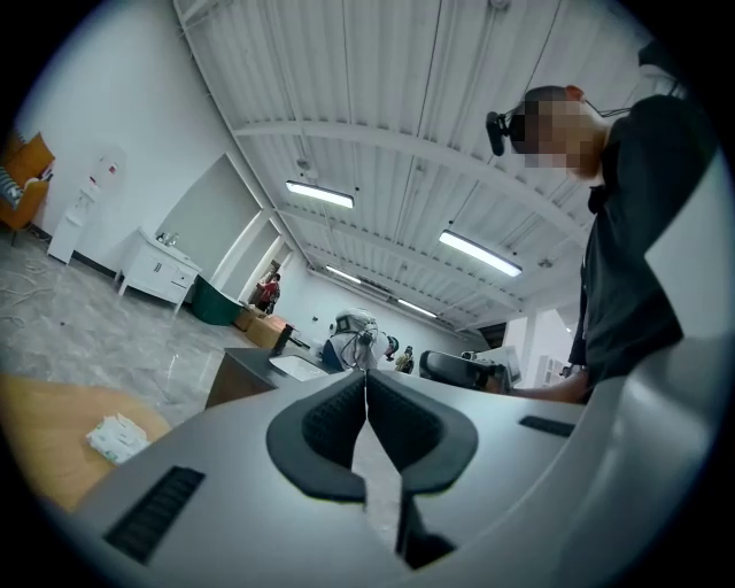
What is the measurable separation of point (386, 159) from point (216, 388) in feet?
8.093

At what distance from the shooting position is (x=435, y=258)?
3129 millimetres

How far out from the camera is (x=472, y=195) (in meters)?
1.685

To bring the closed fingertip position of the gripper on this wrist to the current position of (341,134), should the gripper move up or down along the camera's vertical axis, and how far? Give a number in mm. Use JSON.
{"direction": "up", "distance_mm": 1674}

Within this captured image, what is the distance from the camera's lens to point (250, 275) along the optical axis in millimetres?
4043

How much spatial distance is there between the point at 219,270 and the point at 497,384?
14.359ft

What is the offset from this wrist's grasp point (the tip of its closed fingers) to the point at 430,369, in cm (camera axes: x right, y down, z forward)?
(7.2, 4.8, 8.6)

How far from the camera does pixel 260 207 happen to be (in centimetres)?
342.5

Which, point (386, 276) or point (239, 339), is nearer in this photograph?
point (239, 339)

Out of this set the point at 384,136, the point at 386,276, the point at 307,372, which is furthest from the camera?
the point at 386,276

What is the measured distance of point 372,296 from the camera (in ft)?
16.926

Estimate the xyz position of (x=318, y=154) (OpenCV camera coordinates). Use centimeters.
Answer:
(-65.6, -187.3, 204.9)

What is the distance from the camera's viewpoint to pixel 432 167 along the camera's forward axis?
1.616 meters

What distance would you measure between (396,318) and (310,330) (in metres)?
2.562

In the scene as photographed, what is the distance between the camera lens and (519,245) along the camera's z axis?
1.874m

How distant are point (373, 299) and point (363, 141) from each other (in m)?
4.123

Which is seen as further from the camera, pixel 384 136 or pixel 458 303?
pixel 458 303

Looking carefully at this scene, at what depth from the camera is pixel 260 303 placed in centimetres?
417.0

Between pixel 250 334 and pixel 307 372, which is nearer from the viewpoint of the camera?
pixel 307 372

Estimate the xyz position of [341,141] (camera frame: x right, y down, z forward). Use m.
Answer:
(-0.291, -1.788, 1.751)

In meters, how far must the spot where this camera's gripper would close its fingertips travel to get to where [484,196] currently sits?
2.289

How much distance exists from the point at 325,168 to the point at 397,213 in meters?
1.285

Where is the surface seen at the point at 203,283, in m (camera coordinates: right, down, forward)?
(-2.635, -0.070, 2.229)

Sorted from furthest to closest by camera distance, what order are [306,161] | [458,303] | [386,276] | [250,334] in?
1. [386,276]
2. [458,303]
3. [250,334]
4. [306,161]

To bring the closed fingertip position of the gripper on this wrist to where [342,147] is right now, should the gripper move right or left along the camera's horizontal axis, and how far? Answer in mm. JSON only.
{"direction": "left", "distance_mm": 291}

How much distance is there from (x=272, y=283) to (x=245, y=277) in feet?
2.377

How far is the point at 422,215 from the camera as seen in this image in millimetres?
2348
